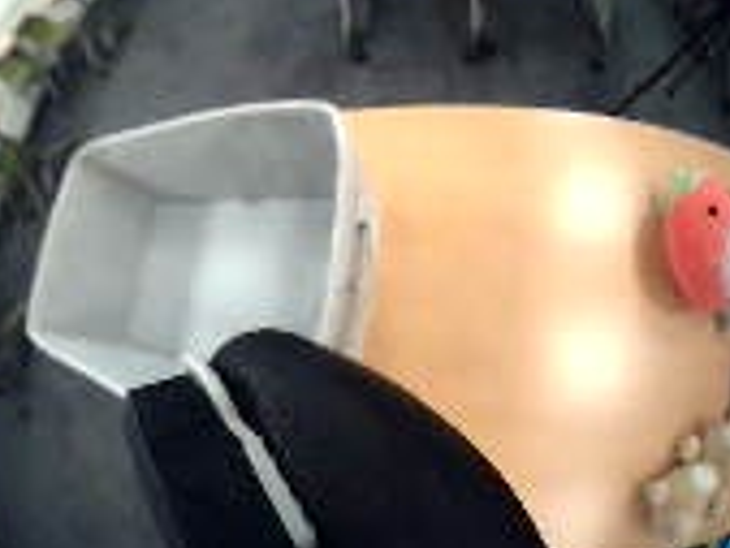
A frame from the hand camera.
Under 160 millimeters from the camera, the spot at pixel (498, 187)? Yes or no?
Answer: no
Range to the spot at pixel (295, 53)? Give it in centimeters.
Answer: 134.5
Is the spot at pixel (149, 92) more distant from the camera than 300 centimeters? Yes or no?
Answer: no
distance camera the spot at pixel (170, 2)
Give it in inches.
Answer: 63.7
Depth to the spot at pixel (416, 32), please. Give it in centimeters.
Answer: 129.0
